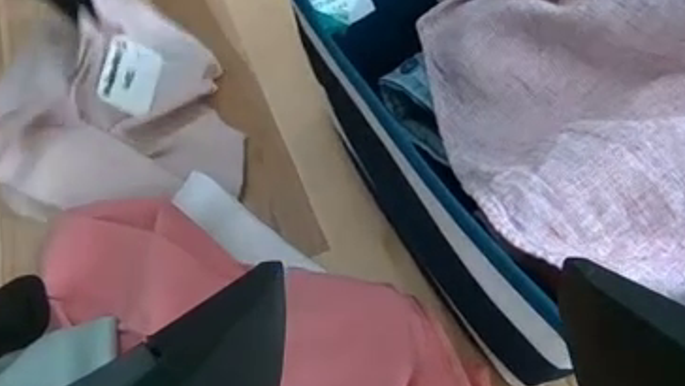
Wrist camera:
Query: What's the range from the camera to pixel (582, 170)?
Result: 25.6 centimeters
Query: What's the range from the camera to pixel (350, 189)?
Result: 39.8 centimeters
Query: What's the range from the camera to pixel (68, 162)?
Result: 41.5 centimeters
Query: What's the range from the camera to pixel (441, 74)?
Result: 35.6 centimeters
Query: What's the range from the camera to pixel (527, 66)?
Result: 32.4 centimeters
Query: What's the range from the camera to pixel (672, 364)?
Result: 7.1 centimeters
